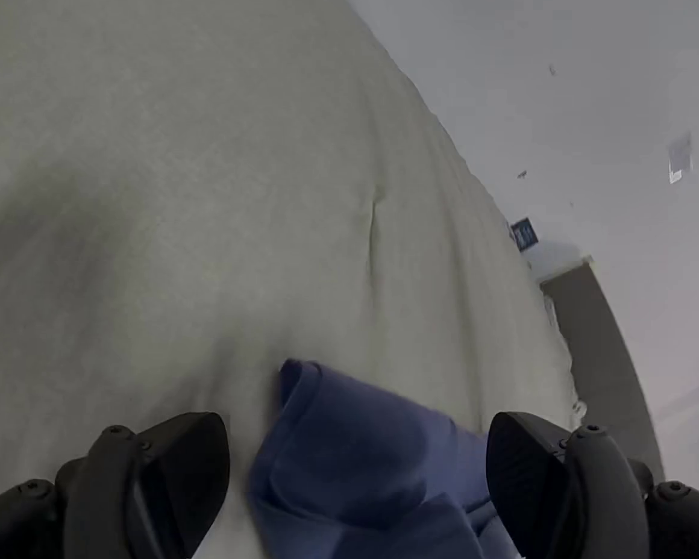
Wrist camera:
Query: 50 inches — is pixel 398,36 closer than that to the camera?
Result: Yes
Query: Let me know the depth of pixel 211,244. Measure in inches. Roughly is fine.
Result: 5
Query: distance from camera to pixel 192,356, in inches? Roughly is fine.
Result: 4
Query: From this vantage point, how far off is pixel 297,29, in inches? Roughly is fine.
Result: 11
Query: How far away does pixel 402,191 sit from the point where this was shot, in inches? Roughly is fine.
Result: 13
Query: is pixel 389,141 nearer to camera compared to pixel 137,301
Result: No
Query: Tell me how far it is between pixel 398,36 and pixel 137,301. Measure in inches. Roughly is fine.
Result: 45
